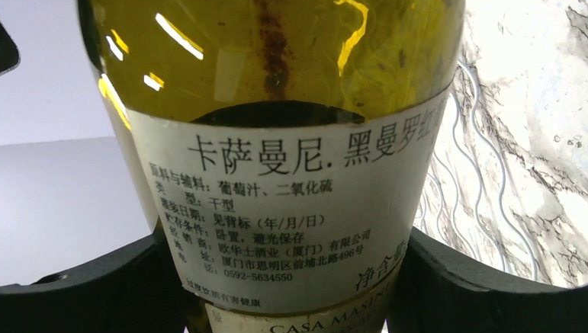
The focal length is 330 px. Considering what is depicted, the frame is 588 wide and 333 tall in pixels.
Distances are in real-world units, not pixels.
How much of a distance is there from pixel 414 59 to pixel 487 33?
353mm

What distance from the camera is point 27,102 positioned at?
672 mm

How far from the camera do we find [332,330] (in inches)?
3.09

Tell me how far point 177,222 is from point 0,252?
78.6 centimetres

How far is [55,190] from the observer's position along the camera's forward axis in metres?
0.704

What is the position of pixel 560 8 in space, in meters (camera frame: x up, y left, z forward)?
(0.126, -0.213, 0.256)

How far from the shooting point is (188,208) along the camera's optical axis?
2.42 inches

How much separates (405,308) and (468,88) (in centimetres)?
34.0

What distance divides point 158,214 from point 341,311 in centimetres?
4.6

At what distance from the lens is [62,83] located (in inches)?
25.61

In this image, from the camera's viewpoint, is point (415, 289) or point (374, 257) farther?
point (415, 289)

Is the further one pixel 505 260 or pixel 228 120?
pixel 505 260

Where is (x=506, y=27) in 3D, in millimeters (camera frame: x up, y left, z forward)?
(133, -203, 309)

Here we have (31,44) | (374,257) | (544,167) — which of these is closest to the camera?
(374,257)

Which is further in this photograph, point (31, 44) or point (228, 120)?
point (31, 44)

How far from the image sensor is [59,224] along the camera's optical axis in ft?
2.184

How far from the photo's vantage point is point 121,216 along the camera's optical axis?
0.687 meters

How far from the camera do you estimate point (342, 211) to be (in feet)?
0.200

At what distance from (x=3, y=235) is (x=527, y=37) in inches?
34.70

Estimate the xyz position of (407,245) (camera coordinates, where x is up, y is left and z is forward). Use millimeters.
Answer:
(-24, -35, 100)

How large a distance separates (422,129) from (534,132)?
297 mm

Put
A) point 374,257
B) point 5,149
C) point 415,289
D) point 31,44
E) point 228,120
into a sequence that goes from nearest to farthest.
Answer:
1. point 228,120
2. point 374,257
3. point 415,289
4. point 31,44
5. point 5,149

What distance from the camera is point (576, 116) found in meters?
0.250
